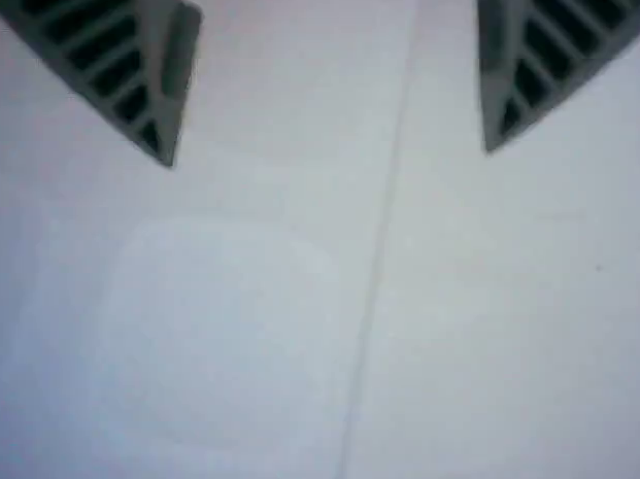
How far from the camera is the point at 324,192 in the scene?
0.766 ft

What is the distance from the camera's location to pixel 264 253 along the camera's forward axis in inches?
9.54

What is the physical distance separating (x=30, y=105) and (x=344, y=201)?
0.156m

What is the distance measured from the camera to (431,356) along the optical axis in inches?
10.27

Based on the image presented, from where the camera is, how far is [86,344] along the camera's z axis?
0.839ft

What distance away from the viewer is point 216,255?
242mm

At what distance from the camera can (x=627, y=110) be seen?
22.2cm

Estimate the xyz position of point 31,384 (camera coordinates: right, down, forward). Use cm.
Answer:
(-16.2, 8.2, 26.2)

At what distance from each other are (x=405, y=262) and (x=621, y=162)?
114mm

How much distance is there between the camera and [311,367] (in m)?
0.262

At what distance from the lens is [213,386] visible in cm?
26.4

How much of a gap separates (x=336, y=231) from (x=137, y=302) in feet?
0.369

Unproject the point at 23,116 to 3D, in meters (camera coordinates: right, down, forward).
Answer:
(-0.140, -0.058, 0.219)

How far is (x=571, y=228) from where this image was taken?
0.786 feet

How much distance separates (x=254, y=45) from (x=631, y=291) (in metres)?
0.227

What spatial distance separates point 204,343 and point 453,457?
15.9 centimetres

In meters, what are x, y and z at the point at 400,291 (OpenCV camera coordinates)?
(0.043, 0.027, 0.250)

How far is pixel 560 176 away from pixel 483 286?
66mm
